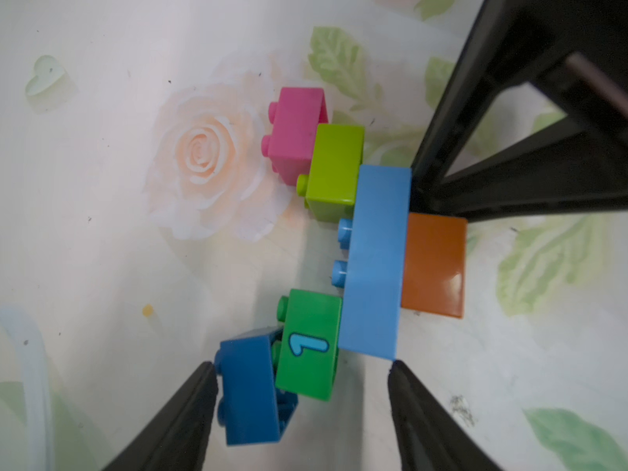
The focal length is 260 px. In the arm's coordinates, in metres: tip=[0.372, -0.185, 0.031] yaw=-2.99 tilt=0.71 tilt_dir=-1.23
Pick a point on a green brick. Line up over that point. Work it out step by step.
Green brick: at (309, 342)
Going straight down, the gripper lands at: (305, 377)
Gap right in the picture: about 0.003 m
Gap up in the picture: about 0.012 m
Picture right, in the arm's axes = (cos(yaw), sin(yaw)) = (cos(-2.99), sin(-2.99)) = (-0.989, -0.151)
Picture up, in the arm's axes = (-sin(yaw), cos(yaw)) = (0.151, -0.989)
Move = gap right * picture right + gap up * picture up = 0.003 * (-0.989, -0.151) + 0.012 * (0.151, -0.989) = (-0.001, -0.012) m
Goal = tip + move = (0.372, -0.185) + (-0.001, -0.012) = (0.371, -0.197) m
Length of the move = sqrt((-0.001)^2 + (-0.012)^2) = 0.012 m
Lined up before the move (within 0.02 m)? 0.012 < 0.02, so yes
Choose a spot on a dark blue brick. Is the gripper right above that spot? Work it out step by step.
Dark blue brick: at (250, 395)
Going straight down, the gripper lands at: (305, 377)
Gap right in the picture: about -0.019 m
Gap up in the picture: about -0.006 m
Picture right, in the arm's axes = (cos(yaw), sin(yaw)) = (cos(-2.99), sin(-2.99)) = (-0.989, -0.151)
Picture up, in the arm's axes = (-sin(yaw), cos(yaw)) = (0.151, -0.989)
Move = gap right * picture right + gap up * picture up = -0.019 * (-0.989, -0.151) + (-0.006) * (0.151, -0.989) = (0.018, 0.009) m
Goal = tip + move = (0.372, -0.185) + (0.018, 0.009) = (0.390, -0.176) m
Length of the move = sqrt(0.018^2 + 0.009^2) = 0.02012 m
Lined up (within 0.02 m)? 0.02012 >= 0.02, so no
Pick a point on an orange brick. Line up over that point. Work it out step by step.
Orange brick: at (433, 265)
Going straight down, the gripper lands at: (305, 377)
Gap right in the picture: about 0.047 m
Gap up in the picture: about 0.035 m
Picture right, in the arm's axes = (cos(yaw), sin(yaw)) = (cos(-2.99), sin(-2.99)) = (-0.989, -0.151)
Picture up, in the arm's axes = (-sin(yaw), cos(yaw)) = (0.151, -0.989)
Move = gap right * picture right + gap up * picture up = 0.047 * (-0.989, -0.151) + 0.035 * (0.151, -0.989) = (-0.041, -0.042) m
Goal = tip + move = (0.372, -0.185) + (-0.041, -0.042) = (0.331, -0.227) m
Length of the move = sqrt((-0.041)^2 + (-0.042)^2) = 0.059 m
Lined up before the move (within 0.02 m)? 0.059 >= 0.02, so no
